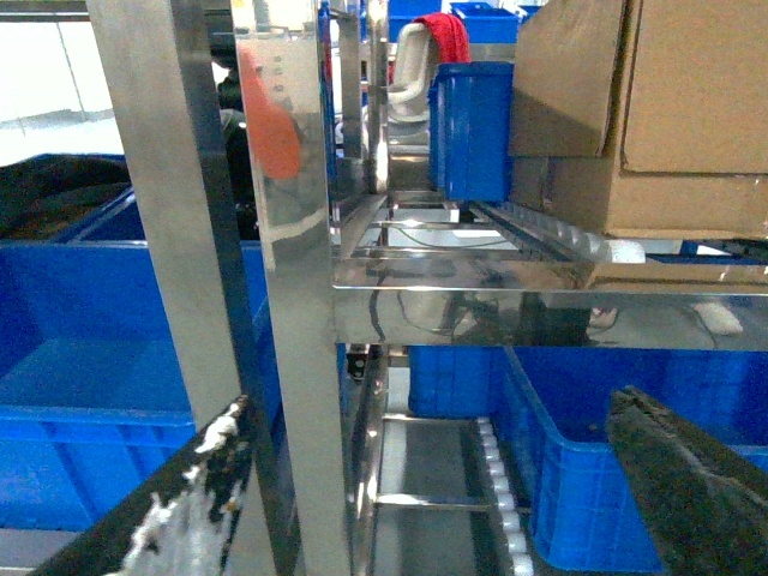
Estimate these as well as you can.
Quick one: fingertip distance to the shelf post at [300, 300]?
17.6 cm.
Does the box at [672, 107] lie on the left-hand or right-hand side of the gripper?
From what I can see, right.
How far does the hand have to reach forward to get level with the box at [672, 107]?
25.0 cm.
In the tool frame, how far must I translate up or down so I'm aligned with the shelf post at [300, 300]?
The gripper should go 6.5 cm down.
